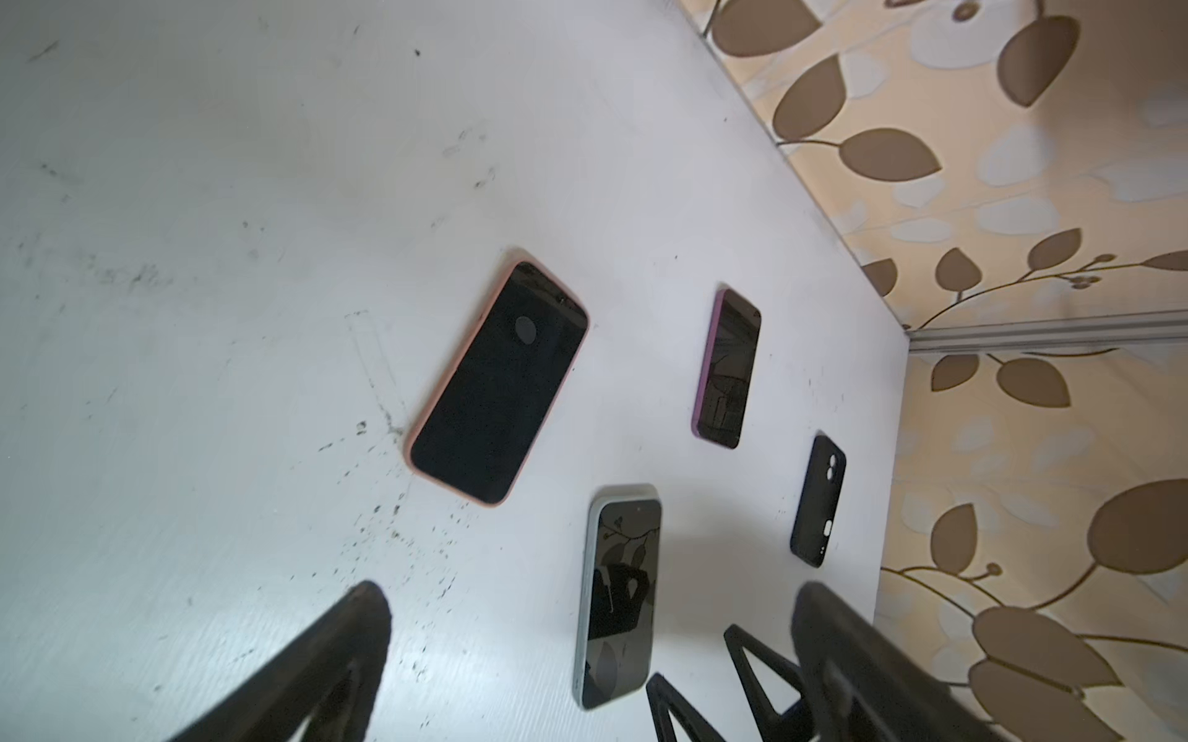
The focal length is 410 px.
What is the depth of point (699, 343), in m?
0.410
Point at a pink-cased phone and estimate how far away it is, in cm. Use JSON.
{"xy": [517, 256], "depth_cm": 29.3}
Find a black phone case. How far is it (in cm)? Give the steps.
Position in the image: (826, 459)
Edges: (805, 561), (832, 441)
Span in pixels = sqrt((832 - 805)**2 + (561 - 441)**2) = 123 px
True span ~ 15.3 cm
Distance = focal length * true span / span in pixels = 410 * 15.3 / 123 = 51.0 cm
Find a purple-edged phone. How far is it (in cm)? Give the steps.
Position in the image: (732, 346)
Edges: (713, 442), (741, 296)
Span in pixels = sqrt((741 - 713)**2 + (442 - 296)**2) = 149 px
True span ~ 14.5 cm
Distance = focal length * true span / span in pixels = 410 * 14.5 / 149 = 39.9 cm
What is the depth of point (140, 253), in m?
0.183
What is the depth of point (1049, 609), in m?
0.573
